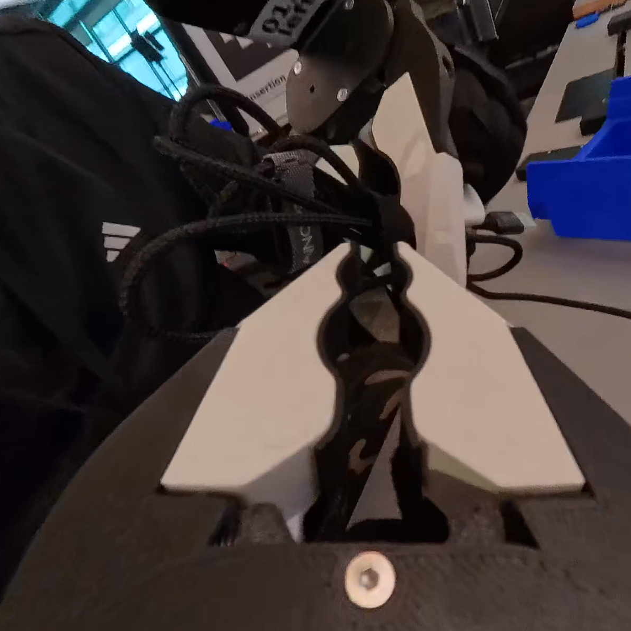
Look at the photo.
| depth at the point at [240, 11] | 7.0 in |
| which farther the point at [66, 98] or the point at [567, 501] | the point at [66, 98] |
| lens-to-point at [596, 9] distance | 48.2 in |
